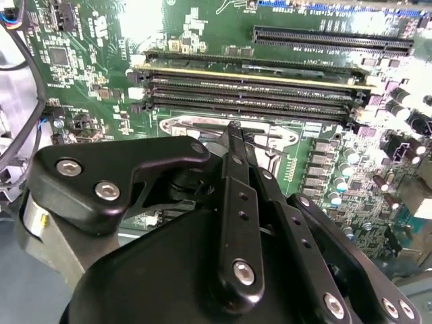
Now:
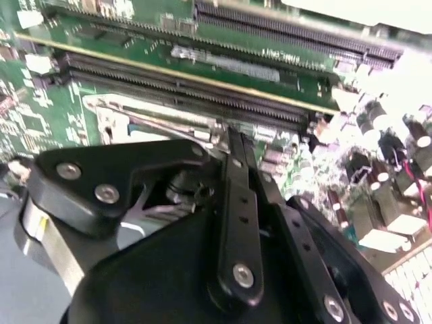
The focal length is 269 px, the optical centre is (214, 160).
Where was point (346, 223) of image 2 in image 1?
[397, 205]
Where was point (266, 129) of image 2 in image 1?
[313, 126]
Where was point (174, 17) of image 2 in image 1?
[236, 47]
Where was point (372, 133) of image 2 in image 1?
[403, 113]
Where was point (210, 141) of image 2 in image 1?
[267, 144]
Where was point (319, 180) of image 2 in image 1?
[364, 167]
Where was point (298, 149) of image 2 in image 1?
[342, 140]
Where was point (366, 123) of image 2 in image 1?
[396, 106]
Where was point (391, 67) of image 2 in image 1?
[406, 55]
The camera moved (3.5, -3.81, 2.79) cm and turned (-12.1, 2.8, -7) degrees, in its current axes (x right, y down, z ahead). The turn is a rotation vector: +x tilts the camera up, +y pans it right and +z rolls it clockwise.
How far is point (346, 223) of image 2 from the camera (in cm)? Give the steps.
In image 1: (397, 205)
Lens distortion: small
Without the rotation = (397, 205) rotated by (12.1, -2.8, 7) degrees = (372, 167)
Parallax in y = 167 - 223 = -56 px
Pixels from centre = 167 - 160 = 7 px
Depth = (focal length × move down - pixels from centre × move ahead) / parallax = (269 × (-3.81) - 7 × 2.79) / (-56) = (-1024.89 - 19.53) / (-56) = -1044.42 / (-56) = 18.7 cm
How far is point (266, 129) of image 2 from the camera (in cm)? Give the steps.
In image 1: (313, 126)
Lens distortion: small
Without the rotation = (313, 126) rotated by (12.1, -2.8, 7) degrees = (309, 79)
Parallax in y = 79 - 129 = -50 px
Pixels from centre = 79 - 160 = -81 px
Depth = (focal length × move down - pixels from centre × move ahead) / parallax = (269 × (-3.81) - (-81) × 2.79) / (-50) = (-1024.89 - (-225.99)) / (-50) = -798.9 / (-50) = 16.0 cm
